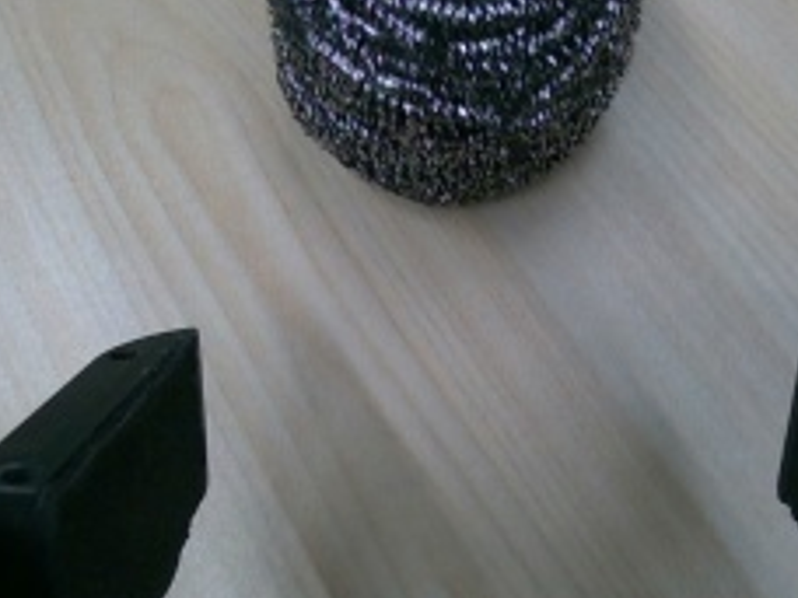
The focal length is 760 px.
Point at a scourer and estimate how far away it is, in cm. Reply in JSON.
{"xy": [460, 36], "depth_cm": 10.2}
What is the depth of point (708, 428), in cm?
12.4
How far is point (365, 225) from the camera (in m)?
0.135
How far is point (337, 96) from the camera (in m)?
0.111
